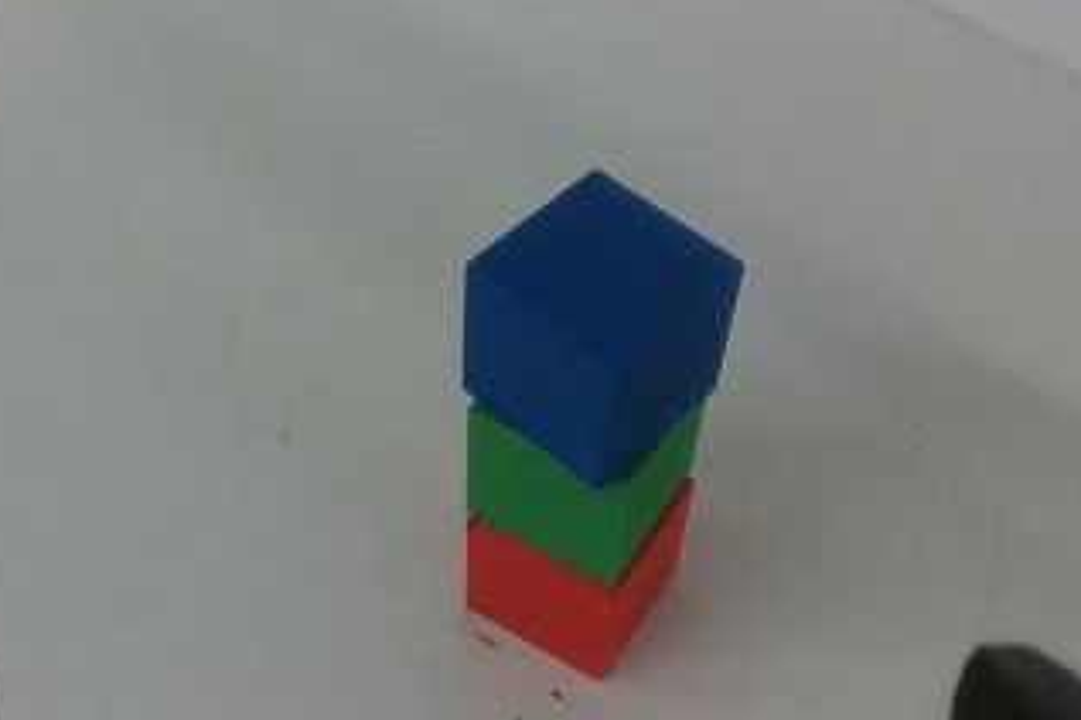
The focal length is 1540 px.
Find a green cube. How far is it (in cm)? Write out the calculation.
Position in the image: (578, 523)
Opposite edges: (467, 493), (672, 496)
Apparent size = sqrt((672 - 467)**2 + (496 - 493)**2) = 205 px
True size ~ 5.8 cm
Depth = focal length * true size / apparent size = 1540 * 5.8 / 205 = 43.6 cm
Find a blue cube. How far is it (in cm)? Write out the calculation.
Position in the image: (601, 284)
Opposite edges: (515, 424), (673, 219)
Apparent size = sqrt((673 - 515)**2 + (424 - 219)**2) = 259 px
True size ~ 6.6 cm
Depth = focal length * true size / apparent size = 1540 * 6.6 / 259 = 39.2 cm
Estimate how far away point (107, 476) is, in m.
0.527
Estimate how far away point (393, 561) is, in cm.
50.5
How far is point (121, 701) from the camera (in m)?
0.473
